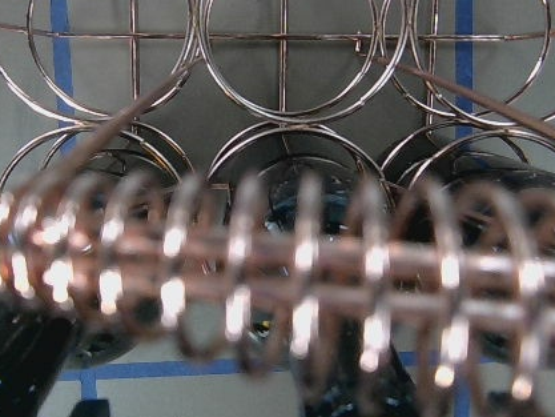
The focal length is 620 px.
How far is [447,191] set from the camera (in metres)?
0.25

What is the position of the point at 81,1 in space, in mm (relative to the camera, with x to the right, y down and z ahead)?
(-114, -120, 348)

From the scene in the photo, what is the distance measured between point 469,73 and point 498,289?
308 mm

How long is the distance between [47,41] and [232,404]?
250mm

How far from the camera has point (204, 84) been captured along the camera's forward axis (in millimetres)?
360

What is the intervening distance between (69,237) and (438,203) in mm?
114

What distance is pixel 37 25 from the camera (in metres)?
0.35

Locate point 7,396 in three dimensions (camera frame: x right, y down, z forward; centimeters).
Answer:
(-5.6, 3.9, 12.8)

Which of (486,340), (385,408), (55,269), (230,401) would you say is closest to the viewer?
(55,269)

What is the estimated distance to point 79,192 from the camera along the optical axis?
0.262 ft

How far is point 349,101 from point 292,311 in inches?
11.84

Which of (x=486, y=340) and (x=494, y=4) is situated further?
(x=494, y=4)

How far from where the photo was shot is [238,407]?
0.40 m

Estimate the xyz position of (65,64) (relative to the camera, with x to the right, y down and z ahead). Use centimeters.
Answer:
(-12.5, -8.5, 35.4)

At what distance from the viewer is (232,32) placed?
35.5 centimetres

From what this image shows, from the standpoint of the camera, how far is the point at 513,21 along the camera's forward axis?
14.24 inches

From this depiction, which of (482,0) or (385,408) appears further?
(482,0)

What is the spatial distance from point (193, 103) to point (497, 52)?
0.18m

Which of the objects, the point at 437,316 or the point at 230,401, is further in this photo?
the point at 230,401

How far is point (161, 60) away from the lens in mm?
356

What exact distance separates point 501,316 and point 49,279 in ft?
0.20

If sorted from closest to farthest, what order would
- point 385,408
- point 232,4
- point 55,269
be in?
point 55,269
point 385,408
point 232,4

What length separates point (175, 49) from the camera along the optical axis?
1.167 ft
